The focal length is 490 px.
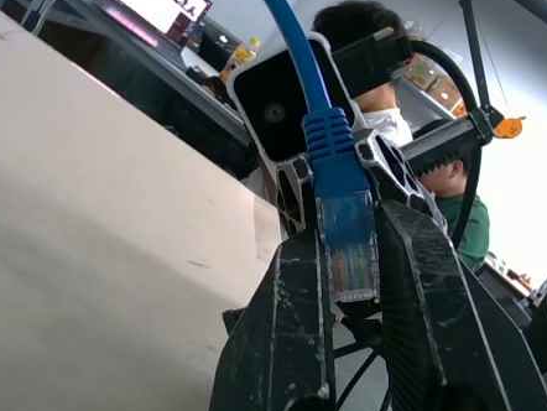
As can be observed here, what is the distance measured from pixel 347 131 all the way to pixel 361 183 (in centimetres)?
1.5

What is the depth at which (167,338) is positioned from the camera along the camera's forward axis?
11.64 inches

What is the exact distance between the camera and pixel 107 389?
0.765 ft

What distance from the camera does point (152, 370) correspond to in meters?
0.26

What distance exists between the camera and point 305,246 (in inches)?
3.11

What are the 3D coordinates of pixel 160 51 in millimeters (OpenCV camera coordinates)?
(-335, -459, 1484)

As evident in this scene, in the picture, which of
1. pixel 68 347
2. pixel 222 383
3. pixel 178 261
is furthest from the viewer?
pixel 178 261

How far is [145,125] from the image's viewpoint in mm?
632

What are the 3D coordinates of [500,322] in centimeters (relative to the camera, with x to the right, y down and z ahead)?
(3.0, 1.6, 6.3)

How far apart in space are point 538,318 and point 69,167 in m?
0.36

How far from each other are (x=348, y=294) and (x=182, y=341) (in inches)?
9.14

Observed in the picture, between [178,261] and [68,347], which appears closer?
[68,347]

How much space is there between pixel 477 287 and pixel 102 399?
0.21m

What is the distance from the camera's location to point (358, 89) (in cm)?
20.3

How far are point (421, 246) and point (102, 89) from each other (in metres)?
0.64

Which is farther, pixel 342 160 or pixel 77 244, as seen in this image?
pixel 77 244

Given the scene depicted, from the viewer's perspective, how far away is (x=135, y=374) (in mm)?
253

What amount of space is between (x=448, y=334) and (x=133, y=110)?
0.65 m

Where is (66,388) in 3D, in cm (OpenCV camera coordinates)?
(-9.1, 8.1, 21.9)

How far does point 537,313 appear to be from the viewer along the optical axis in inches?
12.32

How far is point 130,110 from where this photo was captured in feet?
2.13

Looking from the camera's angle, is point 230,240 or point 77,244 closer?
point 77,244

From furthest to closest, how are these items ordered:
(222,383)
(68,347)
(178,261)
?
(178,261), (68,347), (222,383)
